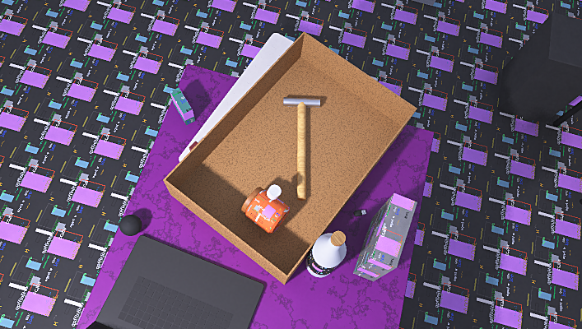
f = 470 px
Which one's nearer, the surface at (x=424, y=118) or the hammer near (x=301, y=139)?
hammer near (x=301, y=139)
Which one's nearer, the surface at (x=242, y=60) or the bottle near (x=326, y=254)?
bottle near (x=326, y=254)
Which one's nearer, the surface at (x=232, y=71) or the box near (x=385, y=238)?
box near (x=385, y=238)
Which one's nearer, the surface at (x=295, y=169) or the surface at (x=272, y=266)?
surface at (x=272, y=266)
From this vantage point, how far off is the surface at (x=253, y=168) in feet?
4.4
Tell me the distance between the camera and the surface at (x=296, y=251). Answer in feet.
4.2
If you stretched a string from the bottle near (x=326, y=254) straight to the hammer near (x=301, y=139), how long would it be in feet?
1.4
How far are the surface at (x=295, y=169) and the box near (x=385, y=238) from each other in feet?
1.3
